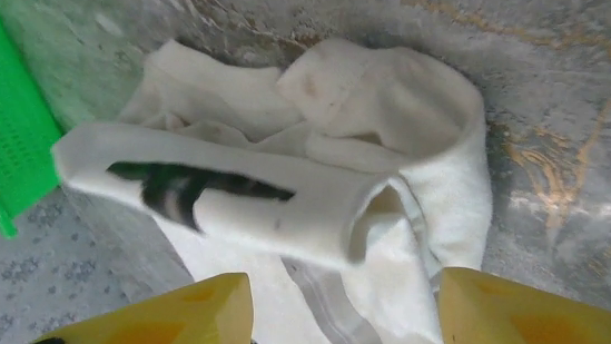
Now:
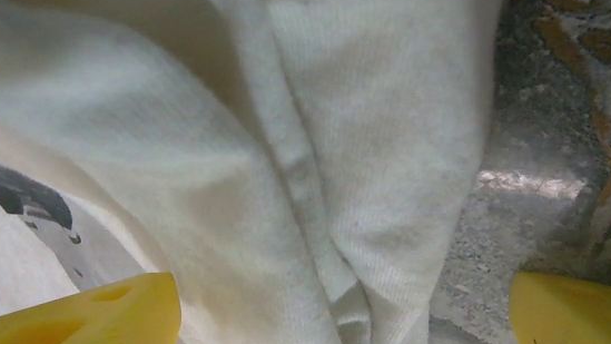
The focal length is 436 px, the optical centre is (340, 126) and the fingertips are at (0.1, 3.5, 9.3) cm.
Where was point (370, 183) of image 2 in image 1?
[442, 224]
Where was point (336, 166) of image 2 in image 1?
[429, 217]
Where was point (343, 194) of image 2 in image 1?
[432, 228]
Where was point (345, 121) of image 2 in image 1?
[430, 202]
